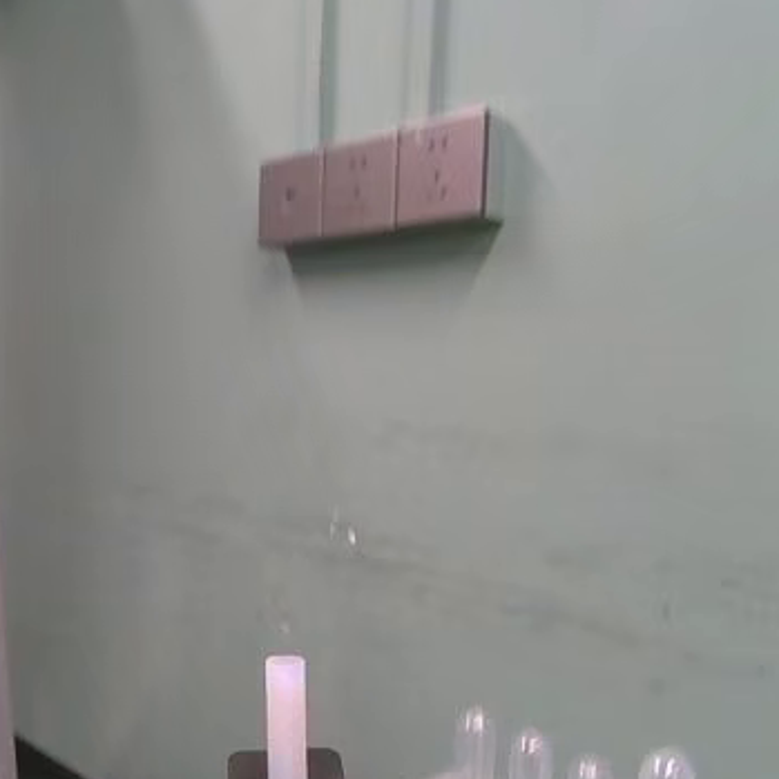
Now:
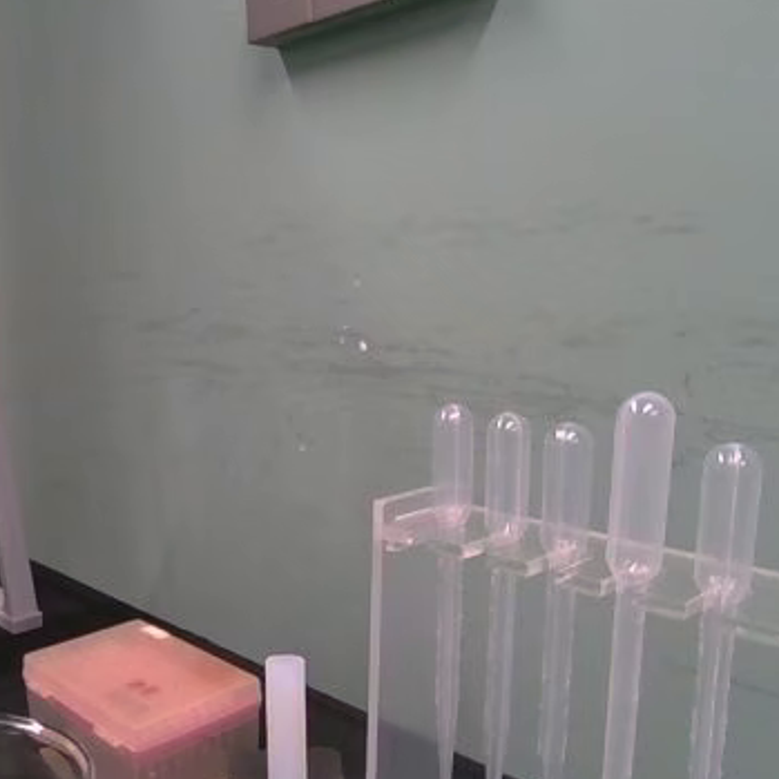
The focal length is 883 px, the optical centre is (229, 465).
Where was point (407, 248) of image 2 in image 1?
[400, 452]
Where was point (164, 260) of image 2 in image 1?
[159, 429]
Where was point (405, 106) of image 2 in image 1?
[403, 321]
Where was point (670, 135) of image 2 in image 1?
[652, 383]
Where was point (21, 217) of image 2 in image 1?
[19, 369]
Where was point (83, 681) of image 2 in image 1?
out of view
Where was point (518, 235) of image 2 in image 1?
[508, 454]
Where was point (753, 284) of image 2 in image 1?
[728, 529]
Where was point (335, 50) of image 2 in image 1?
[340, 262]
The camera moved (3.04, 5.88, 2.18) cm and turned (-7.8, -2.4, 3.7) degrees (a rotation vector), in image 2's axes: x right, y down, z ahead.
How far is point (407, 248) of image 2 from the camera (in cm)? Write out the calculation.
Same point in image 1: (400, 452)
Lens distortion: small
Without the rotation = (400, 452) rotated by (7.8, 2.4, -3.7) degrees = (436, 318)
Disparity in y = 318 − 248 = 70 px
Pixels from centre = 318 − 465 = -147 px
Depth = (focal length × move down − pixels from centre × move ahead) ÷ disparity = (883 × 5.88 − (-147) × 2.18) ÷ 70 = (5192.04 − (-320.46)) ÷ 70 = 5512.5 ÷ 70 = 78.8 cm
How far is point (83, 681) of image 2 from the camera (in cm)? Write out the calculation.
Same point in image 1: out of view, so can't triangulate
Depth ≈ 47.5 cm
